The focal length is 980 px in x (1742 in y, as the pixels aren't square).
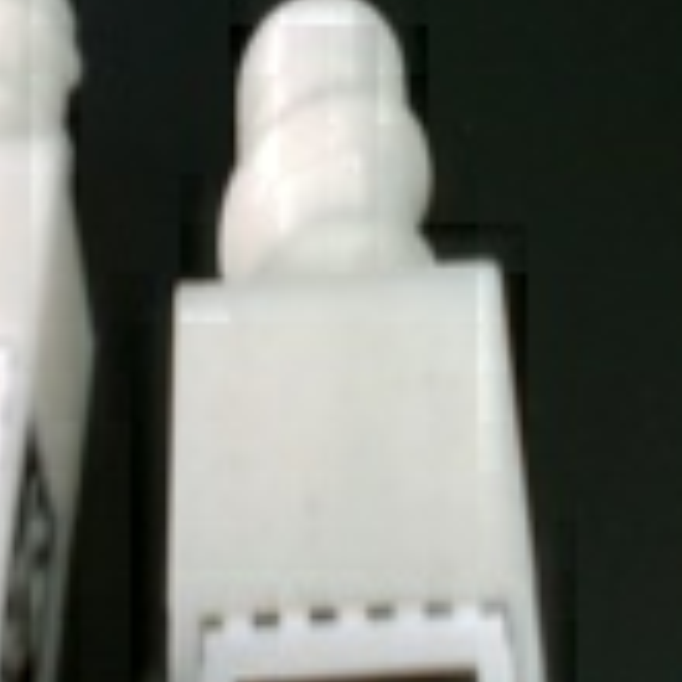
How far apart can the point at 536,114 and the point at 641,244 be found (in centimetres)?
2.2

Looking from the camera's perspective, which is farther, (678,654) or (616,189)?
(616,189)

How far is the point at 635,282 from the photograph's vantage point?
0.167 metres

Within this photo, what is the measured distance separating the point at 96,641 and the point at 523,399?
0.069 meters

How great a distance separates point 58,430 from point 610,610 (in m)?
0.082

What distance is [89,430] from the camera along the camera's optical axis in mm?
150

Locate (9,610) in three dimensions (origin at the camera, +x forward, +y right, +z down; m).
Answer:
(0.116, -0.039, 0.018)

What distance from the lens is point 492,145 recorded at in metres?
0.174

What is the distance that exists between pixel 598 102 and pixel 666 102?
1.2 cm

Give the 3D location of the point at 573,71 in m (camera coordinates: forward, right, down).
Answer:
(0.180, 0.042, -0.028)

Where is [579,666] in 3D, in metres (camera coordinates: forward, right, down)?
(0.146, 0.034, 0.026)

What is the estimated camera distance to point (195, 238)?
163mm

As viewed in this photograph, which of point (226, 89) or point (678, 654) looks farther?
point (226, 89)

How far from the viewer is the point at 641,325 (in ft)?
0.539

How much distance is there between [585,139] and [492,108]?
1.6 centimetres

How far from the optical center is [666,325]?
165 millimetres

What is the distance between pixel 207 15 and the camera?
178 mm

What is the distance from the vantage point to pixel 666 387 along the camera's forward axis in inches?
6.35

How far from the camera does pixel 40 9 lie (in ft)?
0.479

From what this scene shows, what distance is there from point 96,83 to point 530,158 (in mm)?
77
